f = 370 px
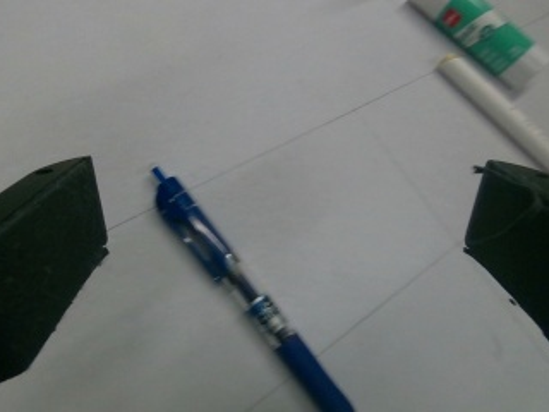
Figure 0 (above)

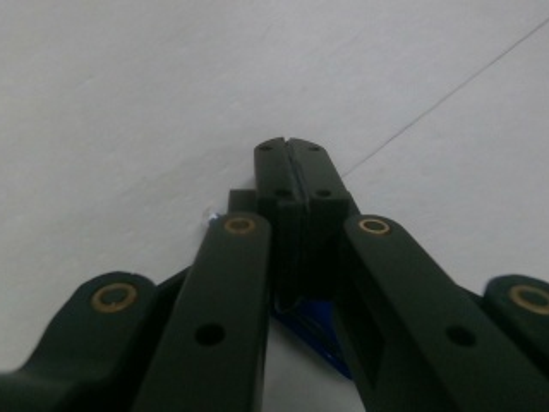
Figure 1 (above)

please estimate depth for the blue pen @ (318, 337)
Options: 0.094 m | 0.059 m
0.094 m
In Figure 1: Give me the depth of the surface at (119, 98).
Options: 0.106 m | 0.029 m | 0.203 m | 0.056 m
0.106 m
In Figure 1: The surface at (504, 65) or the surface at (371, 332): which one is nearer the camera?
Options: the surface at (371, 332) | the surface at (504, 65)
the surface at (371, 332)
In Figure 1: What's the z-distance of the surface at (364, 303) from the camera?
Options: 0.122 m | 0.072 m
0.072 m
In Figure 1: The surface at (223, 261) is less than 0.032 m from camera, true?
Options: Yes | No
No
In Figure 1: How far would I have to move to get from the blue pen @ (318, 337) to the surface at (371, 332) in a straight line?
0.027 m
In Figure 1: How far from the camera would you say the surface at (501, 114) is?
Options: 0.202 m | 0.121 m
0.121 m
